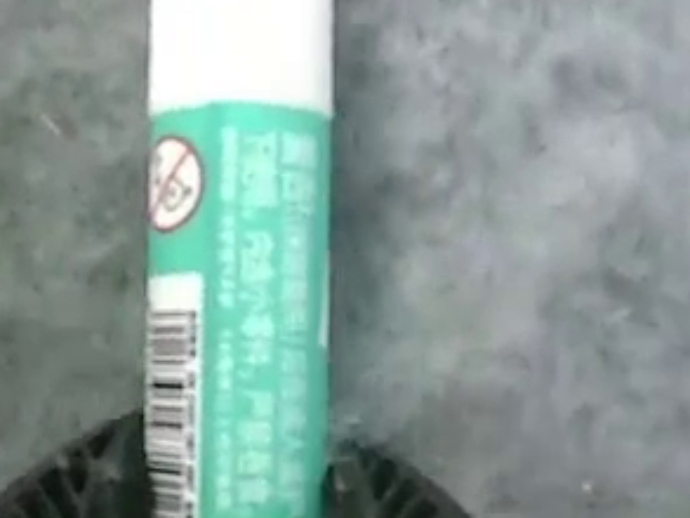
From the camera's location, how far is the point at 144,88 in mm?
133

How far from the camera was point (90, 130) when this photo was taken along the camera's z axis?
13.2 centimetres

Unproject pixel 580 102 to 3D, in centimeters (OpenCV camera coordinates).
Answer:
(2.9, -1.9, 13.1)

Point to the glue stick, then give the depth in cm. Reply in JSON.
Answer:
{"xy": [241, 290], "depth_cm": 12.1}

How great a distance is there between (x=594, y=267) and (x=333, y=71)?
4.0cm

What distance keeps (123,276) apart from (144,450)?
0.023 meters

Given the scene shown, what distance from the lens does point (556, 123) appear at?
131 millimetres

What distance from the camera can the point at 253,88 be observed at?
0.406 feet

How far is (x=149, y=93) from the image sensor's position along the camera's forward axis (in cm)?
13.2

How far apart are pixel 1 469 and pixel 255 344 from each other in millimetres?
39

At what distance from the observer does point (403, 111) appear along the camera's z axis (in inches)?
5.19

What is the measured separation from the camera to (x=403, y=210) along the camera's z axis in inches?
5.16

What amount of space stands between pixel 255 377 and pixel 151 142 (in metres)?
0.033

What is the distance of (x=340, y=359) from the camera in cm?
13.0

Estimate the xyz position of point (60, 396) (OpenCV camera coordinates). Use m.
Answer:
(-0.035, 0.017, 0.130)
